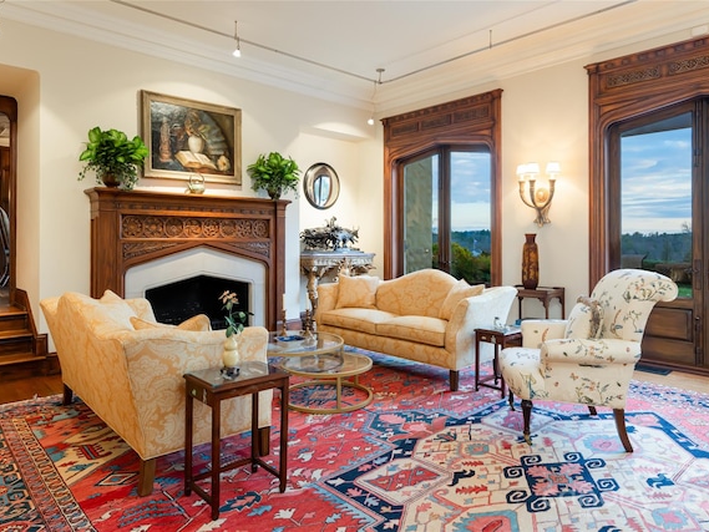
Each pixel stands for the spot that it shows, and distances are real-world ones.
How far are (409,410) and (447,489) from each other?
1.17 metres

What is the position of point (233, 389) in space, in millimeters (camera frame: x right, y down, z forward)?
(-560, 573, 2252)

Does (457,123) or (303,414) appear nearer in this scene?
(303,414)

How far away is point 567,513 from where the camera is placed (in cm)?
221

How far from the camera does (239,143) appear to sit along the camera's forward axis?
19.5 ft

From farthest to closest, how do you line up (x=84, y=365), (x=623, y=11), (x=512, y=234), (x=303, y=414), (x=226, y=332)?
1. (x=512, y=234)
2. (x=623, y=11)
3. (x=303, y=414)
4. (x=84, y=365)
5. (x=226, y=332)

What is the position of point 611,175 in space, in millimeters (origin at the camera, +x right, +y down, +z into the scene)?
(2758, -977, 5126)

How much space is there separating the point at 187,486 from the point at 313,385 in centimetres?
189

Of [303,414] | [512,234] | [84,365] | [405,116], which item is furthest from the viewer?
[405,116]

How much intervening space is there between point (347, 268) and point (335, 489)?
4.64 meters

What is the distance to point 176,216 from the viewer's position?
207 inches

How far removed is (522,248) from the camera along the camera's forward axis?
5638mm

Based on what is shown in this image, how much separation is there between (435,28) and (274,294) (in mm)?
3582

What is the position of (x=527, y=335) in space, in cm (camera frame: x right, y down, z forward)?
(131, 53, 363)

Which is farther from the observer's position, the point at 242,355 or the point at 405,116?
the point at 405,116

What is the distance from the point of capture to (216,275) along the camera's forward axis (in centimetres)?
567

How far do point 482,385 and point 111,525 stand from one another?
114 inches

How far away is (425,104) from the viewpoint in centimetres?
678

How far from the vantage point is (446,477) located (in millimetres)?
2565

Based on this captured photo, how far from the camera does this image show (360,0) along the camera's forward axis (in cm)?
447

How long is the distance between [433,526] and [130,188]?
14.4 feet

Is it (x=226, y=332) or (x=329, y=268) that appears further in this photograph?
(x=329, y=268)

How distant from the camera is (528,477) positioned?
256 cm
